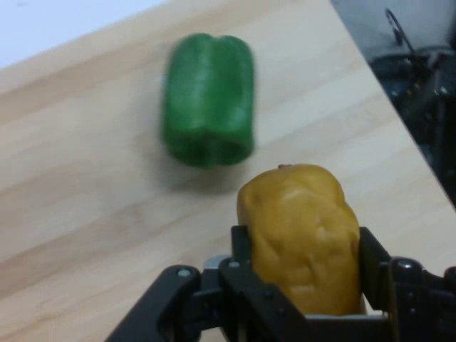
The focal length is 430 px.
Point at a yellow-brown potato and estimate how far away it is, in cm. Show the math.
Position in the image: (302, 238)
Endpoints: (251, 241), (359, 239)
Size in the image = sqrt((359 - 251)^2 + (241 - 239)^2) = 108 px
Physical size ≈ 4.1 cm
Depth = focal length * physical size / size in the image = 430 * 4.1 / 108 = 16.3 cm
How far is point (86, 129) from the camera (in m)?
0.333
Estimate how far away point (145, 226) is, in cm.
31.9
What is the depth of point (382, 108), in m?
0.344
